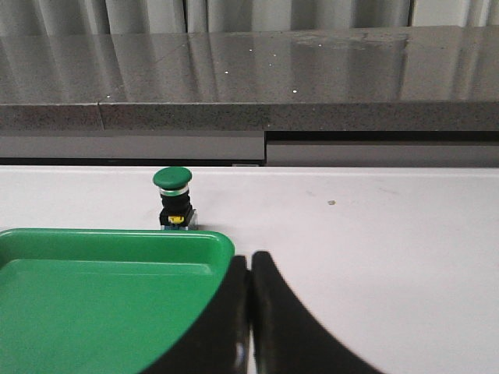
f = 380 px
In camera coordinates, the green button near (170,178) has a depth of 37.5 cm.
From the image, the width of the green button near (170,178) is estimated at 3.6 cm.
